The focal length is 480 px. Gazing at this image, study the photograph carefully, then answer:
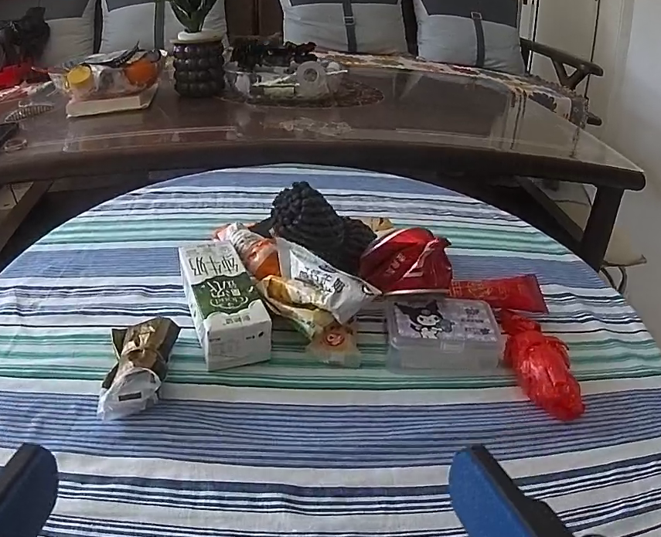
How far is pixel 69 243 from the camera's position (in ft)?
1.50

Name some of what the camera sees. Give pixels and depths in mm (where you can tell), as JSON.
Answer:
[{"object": "clear plastic box", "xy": [442, 337]}, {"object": "red foil bag", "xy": [403, 260], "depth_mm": 354}, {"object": "red plastic bag", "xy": [543, 364], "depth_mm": 319}, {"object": "long dark coffee table", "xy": [284, 136], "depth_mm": 677}, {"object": "green milk carton", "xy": [226, 306], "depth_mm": 328}, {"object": "crumpled wrapper", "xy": [137, 364], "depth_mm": 282}]

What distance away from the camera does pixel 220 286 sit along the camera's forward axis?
1.143ft

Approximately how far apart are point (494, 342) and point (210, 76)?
0.75m

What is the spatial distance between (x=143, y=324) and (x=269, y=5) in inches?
78.52

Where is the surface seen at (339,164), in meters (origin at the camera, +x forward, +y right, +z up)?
(0.682, 0.016, 0.151)

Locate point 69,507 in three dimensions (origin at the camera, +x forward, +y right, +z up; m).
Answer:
(0.218, -0.146, -0.138)

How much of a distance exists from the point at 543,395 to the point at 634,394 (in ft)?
0.39

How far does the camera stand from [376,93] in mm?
963

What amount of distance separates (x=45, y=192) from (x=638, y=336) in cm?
112.4

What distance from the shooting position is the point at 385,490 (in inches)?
10.21

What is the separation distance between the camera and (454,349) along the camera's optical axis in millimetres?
332

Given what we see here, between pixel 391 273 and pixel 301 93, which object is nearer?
pixel 391 273

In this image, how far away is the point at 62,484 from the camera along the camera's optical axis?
0.23 m

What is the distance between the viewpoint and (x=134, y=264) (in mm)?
430

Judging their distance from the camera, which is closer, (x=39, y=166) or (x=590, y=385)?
(x=590, y=385)

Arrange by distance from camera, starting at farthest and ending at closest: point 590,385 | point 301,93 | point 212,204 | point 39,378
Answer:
point 301,93, point 212,204, point 590,385, point 39,378

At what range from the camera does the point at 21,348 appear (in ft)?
1.05
